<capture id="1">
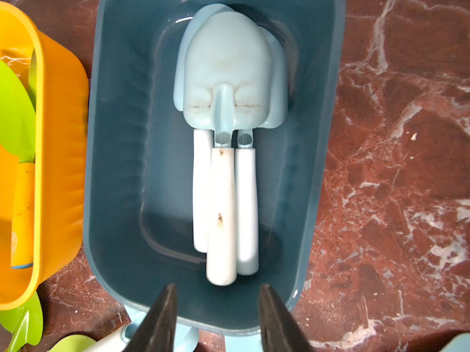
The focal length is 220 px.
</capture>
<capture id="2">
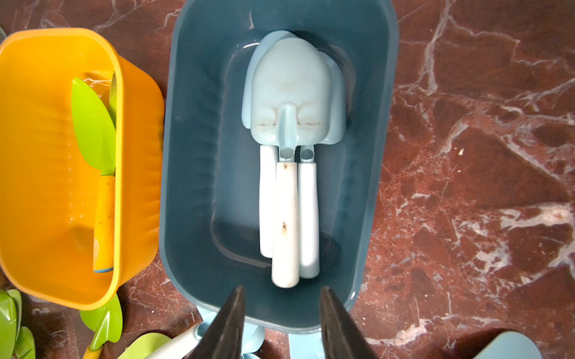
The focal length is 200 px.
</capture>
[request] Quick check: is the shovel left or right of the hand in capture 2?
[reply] left
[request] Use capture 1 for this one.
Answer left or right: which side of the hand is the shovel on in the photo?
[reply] left
